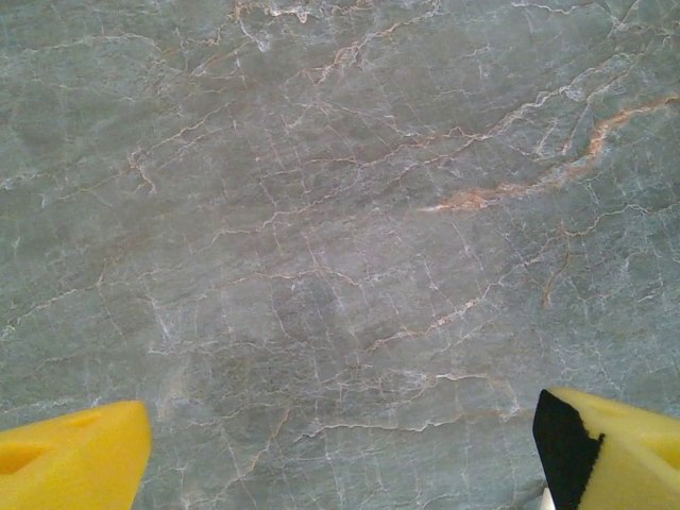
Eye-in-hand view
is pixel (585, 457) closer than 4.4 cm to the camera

no

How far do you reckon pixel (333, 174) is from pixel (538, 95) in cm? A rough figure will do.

11

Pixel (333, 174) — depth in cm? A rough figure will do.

20

